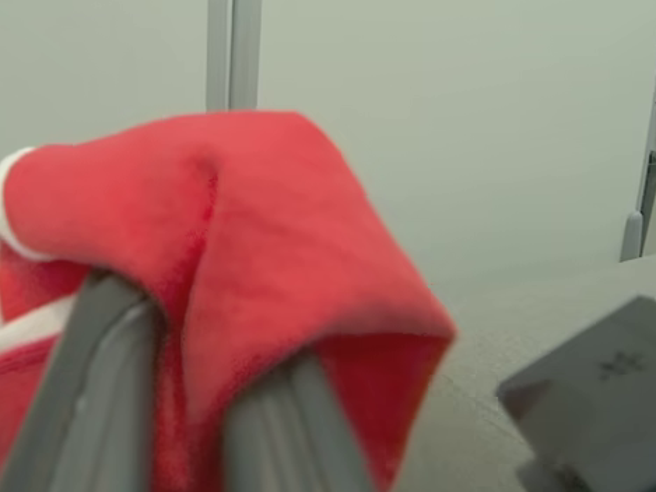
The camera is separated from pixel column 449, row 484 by 63 cm.
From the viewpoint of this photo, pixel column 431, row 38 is 109 cm away.
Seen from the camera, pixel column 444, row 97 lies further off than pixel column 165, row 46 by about 33 cm.
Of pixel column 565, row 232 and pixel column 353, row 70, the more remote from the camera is pixel column 565, row 232.
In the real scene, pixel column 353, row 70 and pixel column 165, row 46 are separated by 31 cm, point to point.
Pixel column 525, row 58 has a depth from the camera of 125 cm.
